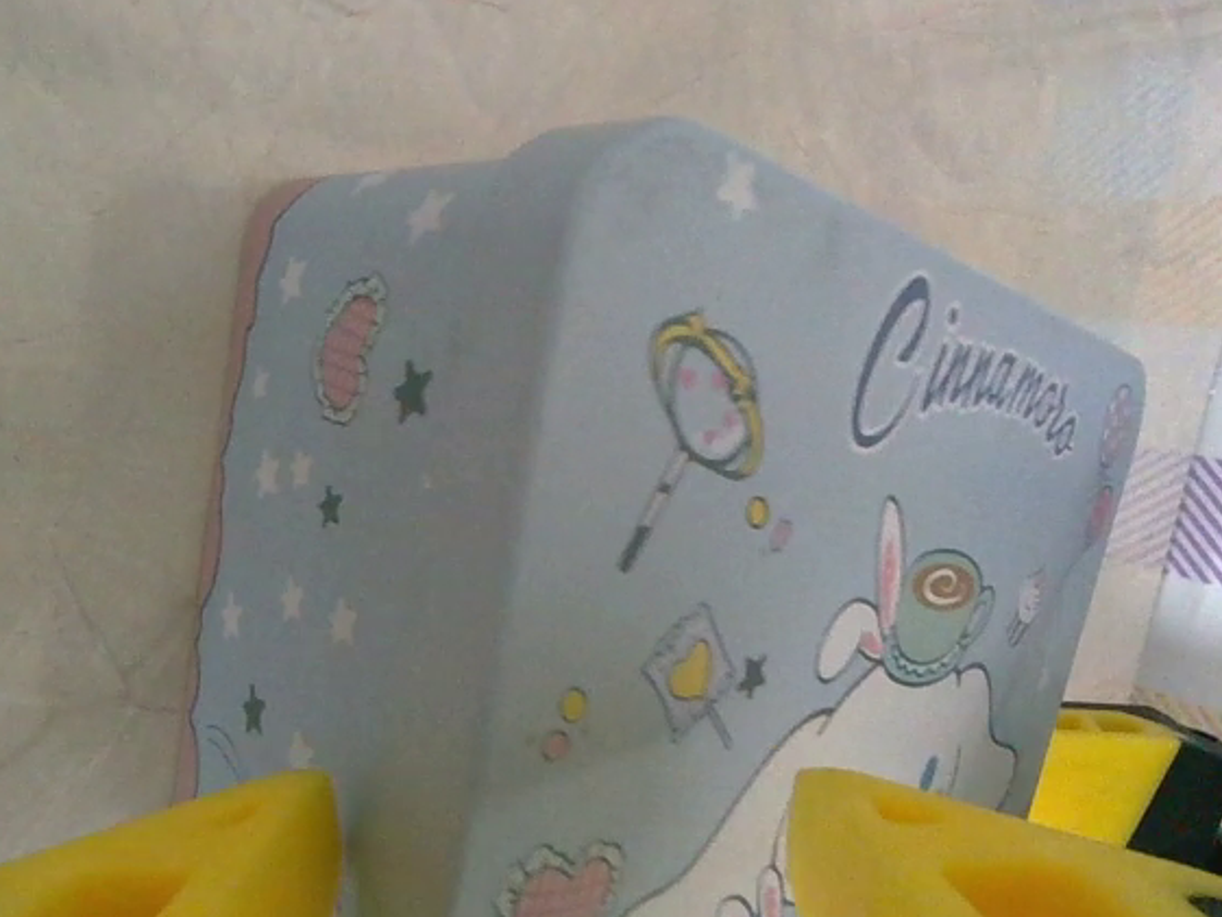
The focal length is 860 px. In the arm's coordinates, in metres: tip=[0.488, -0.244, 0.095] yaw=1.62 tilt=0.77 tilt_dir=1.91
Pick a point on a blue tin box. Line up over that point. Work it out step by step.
Blue tin box: pixel (591, 530)
Going straight down, the gripper lands at: (563, 814)
Offset right in the picture ≈ -0.002 m
Offset up in the picture ≈ 0.034 m
Picture right, in the arm's axes = (cos(yaw), sin(yaw)) = (cos(1.62), sin(1.62)) = (-0.049, 0.999)
Picture up, in the arm's axes = (-sin(yaw), cos(yaw)) = (-0.999, -0.049)
Move = offset right · picture right + offset up · picture up = -0.002 · (-0.049, 0.999) + 0.034 · (-0.999, -0.049) = (-0.034, -0.004) m
New position = tip + move = (0.488, -0.244) + (-0.034, -0.004) = (0.454, -0.248) m
Distance to move = √((-0.034)² + (-0.004)²) = 0.034 m
Lined up to begin with (within 0.02 m)? 0.034 ≥ 0.02, so no
